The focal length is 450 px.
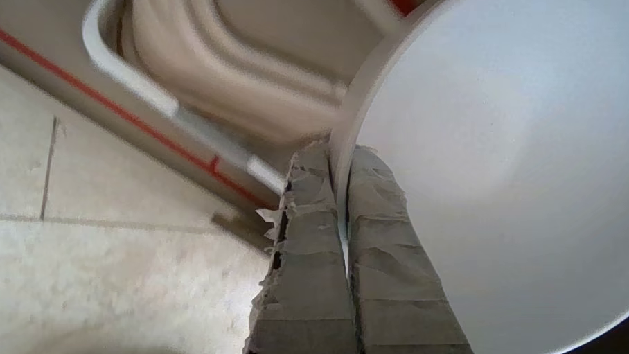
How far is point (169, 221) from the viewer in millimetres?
632

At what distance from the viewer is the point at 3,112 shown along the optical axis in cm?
50.9

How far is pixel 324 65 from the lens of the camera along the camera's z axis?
0.907 ft

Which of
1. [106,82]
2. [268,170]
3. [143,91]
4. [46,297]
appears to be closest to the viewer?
[143,91]

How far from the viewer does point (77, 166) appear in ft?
1.837

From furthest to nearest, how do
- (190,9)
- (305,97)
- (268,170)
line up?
(268,170)
(305,97)
(190,9)

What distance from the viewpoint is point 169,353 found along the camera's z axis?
2.146 ft

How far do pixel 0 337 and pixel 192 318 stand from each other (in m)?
0.247

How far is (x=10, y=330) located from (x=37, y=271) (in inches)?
3.10

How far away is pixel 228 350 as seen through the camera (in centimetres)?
70.7

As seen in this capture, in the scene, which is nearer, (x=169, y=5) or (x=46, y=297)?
(x=169, y=5)

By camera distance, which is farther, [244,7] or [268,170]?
[268,170]

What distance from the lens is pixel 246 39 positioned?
0.828 ft

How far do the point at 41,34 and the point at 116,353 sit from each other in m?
0.427

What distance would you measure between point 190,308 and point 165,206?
163 mm

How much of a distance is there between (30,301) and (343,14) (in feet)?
1.743

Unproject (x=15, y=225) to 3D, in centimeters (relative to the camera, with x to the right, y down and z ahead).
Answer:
(-36.5, 5.9, 52.9)

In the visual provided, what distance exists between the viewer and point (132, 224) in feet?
1.985

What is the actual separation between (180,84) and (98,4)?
0.080m

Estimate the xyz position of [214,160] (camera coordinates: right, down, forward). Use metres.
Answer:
(-0.131, -0.021, 0.583)

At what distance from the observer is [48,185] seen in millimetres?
544

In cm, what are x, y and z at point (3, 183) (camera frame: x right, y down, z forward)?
(-37.0, 0.7, 51.7)
